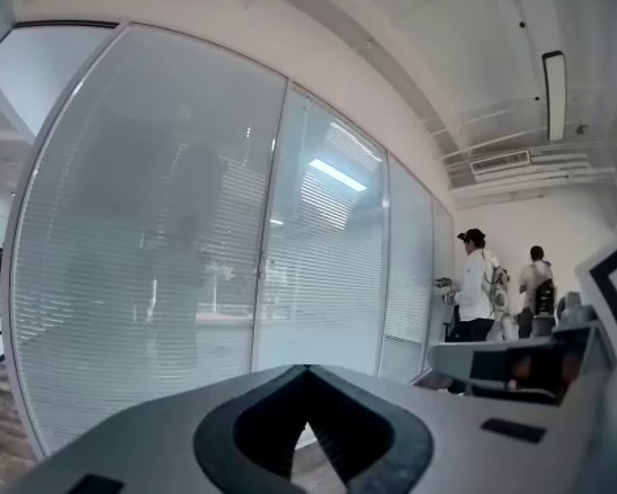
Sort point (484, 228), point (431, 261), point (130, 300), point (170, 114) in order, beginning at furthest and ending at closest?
1. point (484, 228)
2. point (431, 261)
3. point (170, 114)
4. point (130, 300)

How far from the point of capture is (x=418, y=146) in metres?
2.510

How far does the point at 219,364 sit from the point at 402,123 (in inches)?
123.18

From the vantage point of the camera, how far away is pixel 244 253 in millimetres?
952

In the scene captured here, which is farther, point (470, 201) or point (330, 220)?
point (470, 201)

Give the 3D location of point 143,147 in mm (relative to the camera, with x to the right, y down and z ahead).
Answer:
(-738, -469, 694)

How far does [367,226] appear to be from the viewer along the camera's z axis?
5.137 feet

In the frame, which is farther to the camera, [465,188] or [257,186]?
[465,188]

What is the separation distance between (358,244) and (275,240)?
68.9 cm

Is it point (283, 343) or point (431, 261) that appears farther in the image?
point (431, 261)

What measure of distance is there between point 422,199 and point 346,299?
1844mm

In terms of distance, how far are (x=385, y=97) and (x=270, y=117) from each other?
6.143ft

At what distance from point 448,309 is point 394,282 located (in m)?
2.046

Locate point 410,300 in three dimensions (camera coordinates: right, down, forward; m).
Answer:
(1.112, 0.567, 1.958)

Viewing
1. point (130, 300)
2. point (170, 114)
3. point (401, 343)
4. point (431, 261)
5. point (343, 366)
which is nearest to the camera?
point (130, 300)

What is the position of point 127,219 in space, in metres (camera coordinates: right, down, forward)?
(-0.749, -0.131, 0.650)

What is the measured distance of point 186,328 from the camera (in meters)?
0.750

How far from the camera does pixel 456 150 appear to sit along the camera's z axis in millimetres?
3034

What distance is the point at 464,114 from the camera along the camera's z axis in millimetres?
2257

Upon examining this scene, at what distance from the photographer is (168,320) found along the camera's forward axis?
709 mm

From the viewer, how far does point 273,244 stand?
1.050m

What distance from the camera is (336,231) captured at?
1.344m

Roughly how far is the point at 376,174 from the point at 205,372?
6.360 ft
